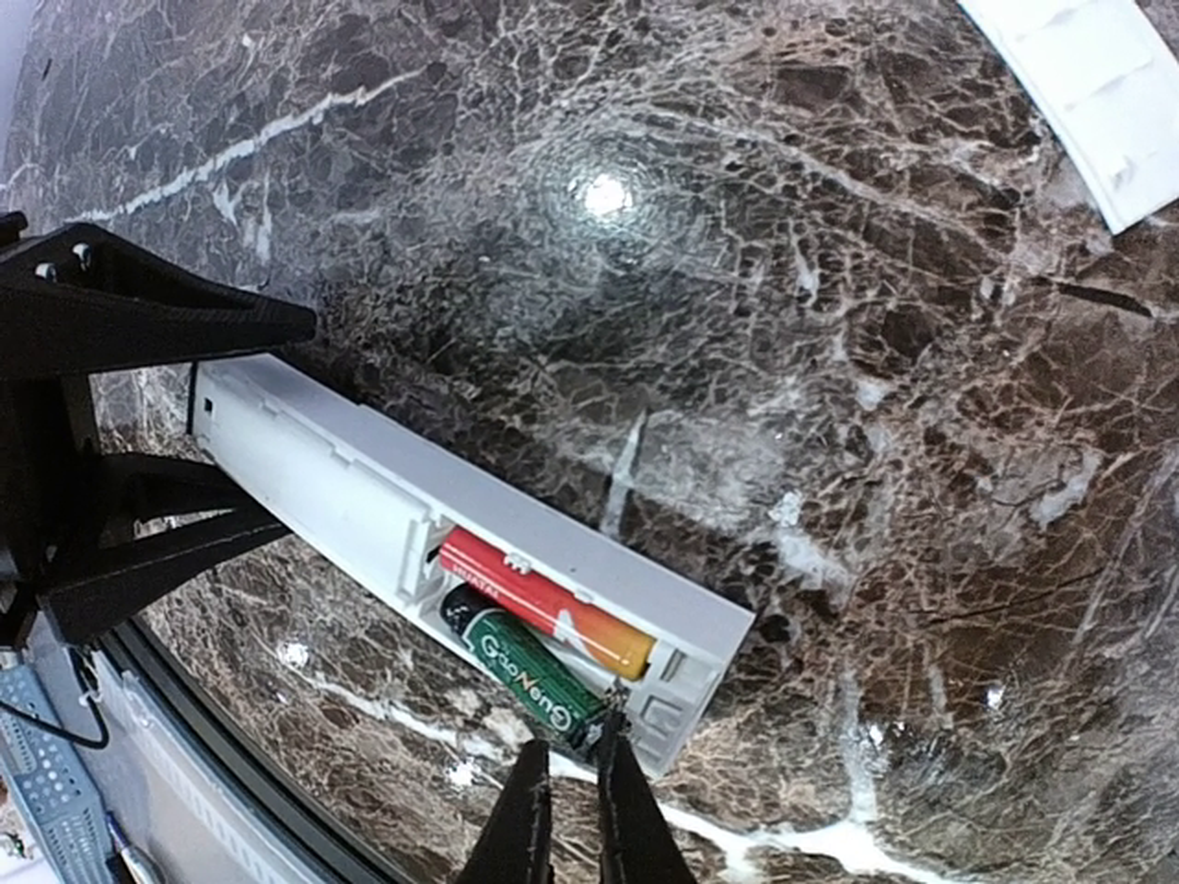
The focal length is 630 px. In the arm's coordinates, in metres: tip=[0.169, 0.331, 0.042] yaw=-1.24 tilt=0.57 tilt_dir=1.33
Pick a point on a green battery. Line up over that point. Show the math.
Green battery: at (571, 709)
Going straight down, the gripper lands at: (578, 759)
Gap right in the picture: about -0.002 m
Gap up in the picture: about 0.008 m
Picture right, in the arm's axes = (cos(yaw), sin(yaw)) = (cos(-1.24), sin(-1.24)) = (0.325, -0.946)
Picture up, in the arm's axes = (-sin(yaw), cos(yaw)) = (0.946, 0.325)
Move = gap right * picture right + gap up * picture up = -0.002 * (0.325, -0.946) + 0.008 * (0.946, 0.325) = (0.007, 0.004) m
Goal = tip + move = (0.169, 0.331) + (0.007, 0.004) = (0.176, 0.335) m
Length of the move = sqrt(0.007^2 + 0.004^2) = 0.008 m
Lined up before moving (within 0.02 m)? 0.008 < 0.02, so yes
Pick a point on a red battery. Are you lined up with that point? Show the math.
Red battery: at (546, 606)
Going straight down, the gripper lands at: (578, 759)
Gap right in the picture: about -0.012 m
Gap up in the picture: about 0.022 m
Picture right, in the arm's axes = (cos(yaw), sin(yaw)) = (cos(-1.24), sin(-1.24)) = (0.325, -0.946)
Picture up, in the arm's axes = (-sin(yaw), cos(yaw)) = (0.946, 0.325)
Move = gap right * picture right + gap up * picture up = -0.012 * (0.325, -0.946) + 0.022 * (0.946, 0.325) = (0.017, 0.019) m
Goal = tip + move = (0.169, 0.331) + (0.017, 0.019) = (0.186, 0.350) m
Length of the move = sqrt(0.017^2 + 0.019^2) = 0.025 m
Lined up (within 0.02 m)? 0.025 >= 0.02, so no
